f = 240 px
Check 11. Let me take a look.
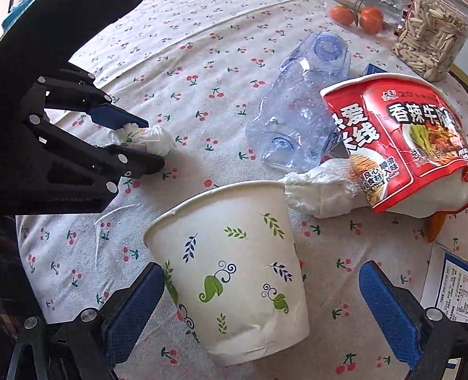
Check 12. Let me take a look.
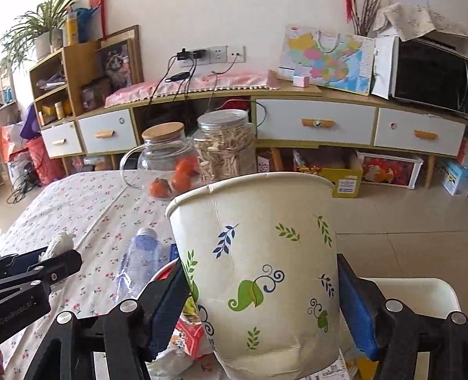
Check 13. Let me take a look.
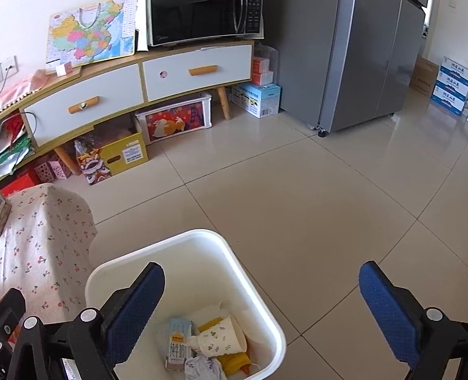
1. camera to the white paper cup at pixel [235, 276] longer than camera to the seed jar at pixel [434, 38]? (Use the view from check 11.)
No.
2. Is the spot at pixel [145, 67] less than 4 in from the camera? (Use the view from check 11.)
No.
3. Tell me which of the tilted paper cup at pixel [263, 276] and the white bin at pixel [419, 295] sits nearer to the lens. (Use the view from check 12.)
The tilted paper cup.
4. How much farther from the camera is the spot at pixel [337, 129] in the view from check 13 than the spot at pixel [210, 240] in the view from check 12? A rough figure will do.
36 in.
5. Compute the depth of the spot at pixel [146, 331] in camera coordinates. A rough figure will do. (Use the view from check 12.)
Around 3 in.
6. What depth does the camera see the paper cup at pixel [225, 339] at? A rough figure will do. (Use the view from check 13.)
Around 15 in.
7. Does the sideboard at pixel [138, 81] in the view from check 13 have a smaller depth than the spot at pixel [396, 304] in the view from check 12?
No.
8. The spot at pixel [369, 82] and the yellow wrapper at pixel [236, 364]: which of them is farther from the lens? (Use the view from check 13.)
The spot at pixel [369, 82].
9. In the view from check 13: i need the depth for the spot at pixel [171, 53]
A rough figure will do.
Around 31 in.
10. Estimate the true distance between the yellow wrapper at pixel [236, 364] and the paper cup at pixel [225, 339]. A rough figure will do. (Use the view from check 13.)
Around 3 in.
